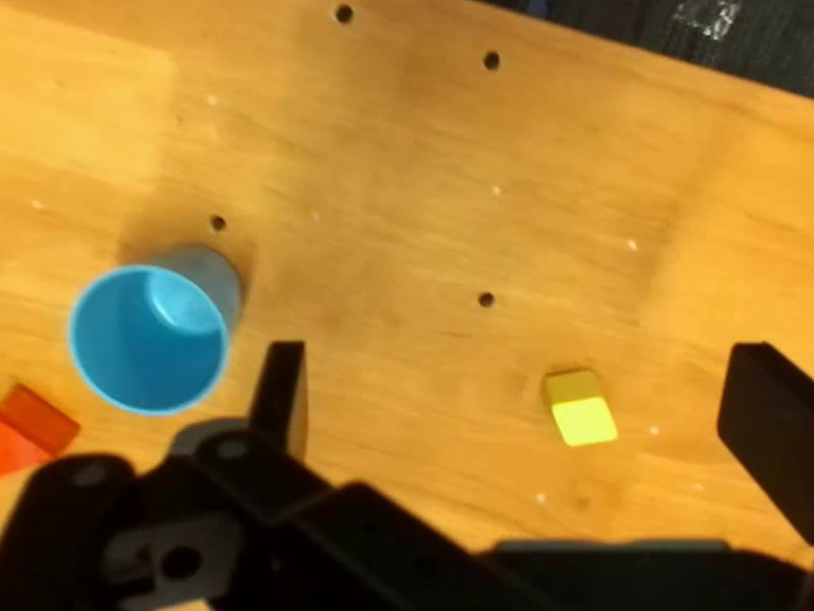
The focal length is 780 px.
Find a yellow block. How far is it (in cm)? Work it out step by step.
Location: (580, 409)
Endpoints: (564, 371), (592, 444)
Span in the image = sqrt((592 - 564)^2 + (444 - 371)^2) = 78 px
Physical span ≈ 4.5 cm
Depth = focal length * physical span / span in the image = 780 * 4.5 / 78 = 45.0 cm
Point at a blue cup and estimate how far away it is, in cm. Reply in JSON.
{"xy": [157, 333], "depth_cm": 45.4}
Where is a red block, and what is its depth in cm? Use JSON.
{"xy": [28, 430], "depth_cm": 46.2}
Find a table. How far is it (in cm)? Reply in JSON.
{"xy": [390, 192], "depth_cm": 43.6}
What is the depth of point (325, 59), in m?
0.416
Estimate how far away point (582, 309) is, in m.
0.451
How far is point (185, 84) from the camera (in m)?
0.424
